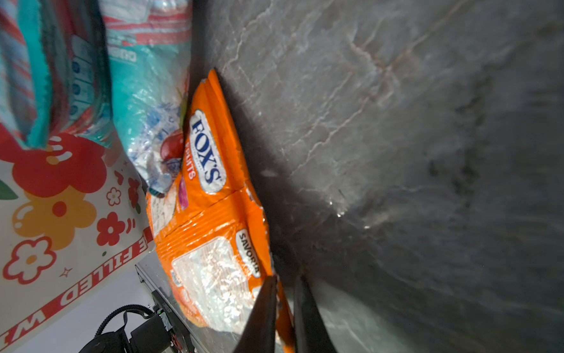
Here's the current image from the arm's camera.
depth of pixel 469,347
67 mm

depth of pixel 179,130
113 mm

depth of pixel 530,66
42 mm

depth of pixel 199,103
108 mm

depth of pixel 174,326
410 mm

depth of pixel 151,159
109 mm

